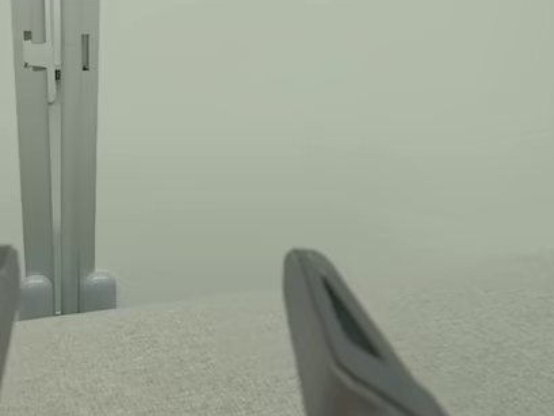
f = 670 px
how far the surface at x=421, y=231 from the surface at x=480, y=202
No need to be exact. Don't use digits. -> ten centimetres
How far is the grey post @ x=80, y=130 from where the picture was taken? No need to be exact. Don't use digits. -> sixty-six centimetres
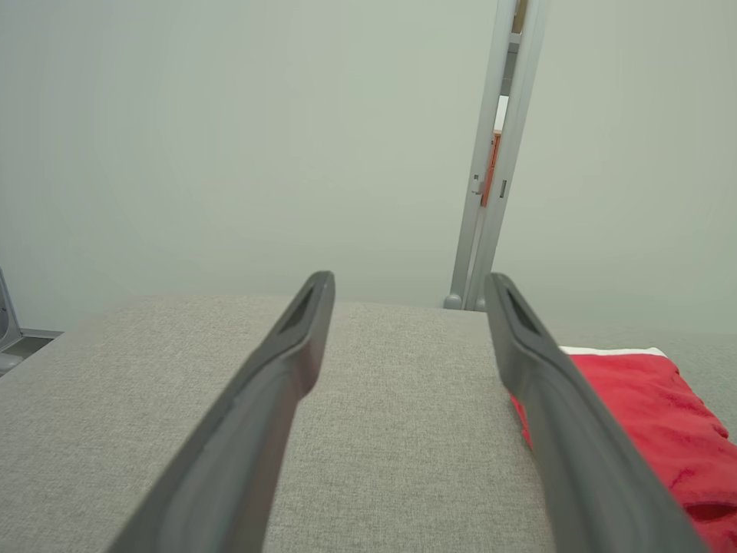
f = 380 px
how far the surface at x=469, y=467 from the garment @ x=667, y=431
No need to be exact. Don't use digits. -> fourteen centimetres
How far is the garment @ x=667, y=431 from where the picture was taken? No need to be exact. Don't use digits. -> twenty-four centimetres
